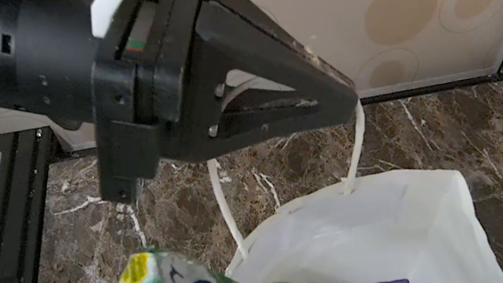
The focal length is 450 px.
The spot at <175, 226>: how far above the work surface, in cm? Its height is 0.0 cm.
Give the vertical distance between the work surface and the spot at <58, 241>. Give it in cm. Its height is 0.0 cm.
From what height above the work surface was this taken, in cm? It's 49.6 cm up.
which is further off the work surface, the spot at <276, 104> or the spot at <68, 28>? It's the spot at <68, 28>.
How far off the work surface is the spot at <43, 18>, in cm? It's 39.4 cm up.
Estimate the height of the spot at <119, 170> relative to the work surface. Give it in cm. Its height is 35.8 cm.
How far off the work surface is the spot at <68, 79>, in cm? It's 37.8 cm up.
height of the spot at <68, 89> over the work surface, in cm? It's 37.4 cm up.
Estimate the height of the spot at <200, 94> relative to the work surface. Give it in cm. Its height is 36.4 cm.
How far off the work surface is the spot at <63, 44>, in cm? It's 38.7 cm up.
